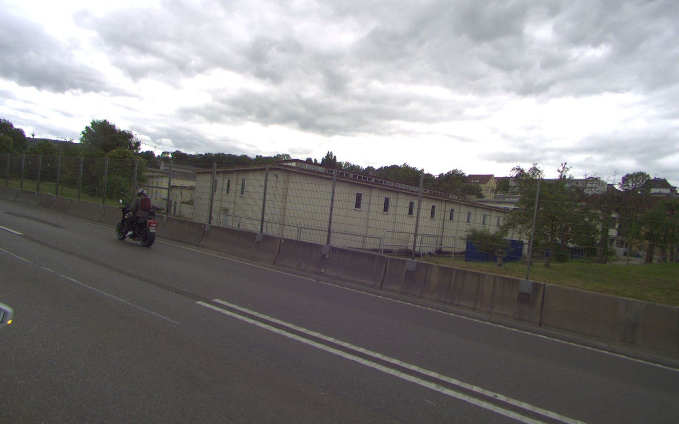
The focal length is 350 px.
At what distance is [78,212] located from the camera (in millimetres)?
17254

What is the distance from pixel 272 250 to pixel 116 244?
464 centimetres

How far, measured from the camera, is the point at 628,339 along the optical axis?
20.9 ft

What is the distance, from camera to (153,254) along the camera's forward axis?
952cm

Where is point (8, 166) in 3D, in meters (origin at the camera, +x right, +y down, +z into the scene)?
(-21.55, -3.45, 22.63)

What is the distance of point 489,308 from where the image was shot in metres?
7.54

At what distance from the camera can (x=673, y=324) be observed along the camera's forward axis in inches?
243

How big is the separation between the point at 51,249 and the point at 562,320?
37.2ft

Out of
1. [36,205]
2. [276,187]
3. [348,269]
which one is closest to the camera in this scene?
[348,269]

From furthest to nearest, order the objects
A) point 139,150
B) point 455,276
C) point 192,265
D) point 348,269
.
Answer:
point 139,150 → point 348,269 → point 192,265 → point 455,276

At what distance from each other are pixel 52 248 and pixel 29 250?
65 centimetres

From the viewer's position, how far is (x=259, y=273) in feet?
29.1

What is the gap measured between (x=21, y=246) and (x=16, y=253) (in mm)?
1195

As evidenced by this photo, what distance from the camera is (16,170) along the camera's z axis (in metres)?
22.0

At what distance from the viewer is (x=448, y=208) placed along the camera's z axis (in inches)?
1595

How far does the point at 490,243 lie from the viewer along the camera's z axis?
2753 centimetres

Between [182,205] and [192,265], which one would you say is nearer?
[192,265]

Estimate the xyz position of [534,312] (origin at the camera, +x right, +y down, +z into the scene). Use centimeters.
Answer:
(397, 181, 717)

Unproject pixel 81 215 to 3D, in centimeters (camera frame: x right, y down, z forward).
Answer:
(-1257, -27, 1687)

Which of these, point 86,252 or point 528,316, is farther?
point 86,252

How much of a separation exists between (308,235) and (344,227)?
3.75m

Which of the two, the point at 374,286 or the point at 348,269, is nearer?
the point at 374,286

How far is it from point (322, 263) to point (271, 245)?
1.98m
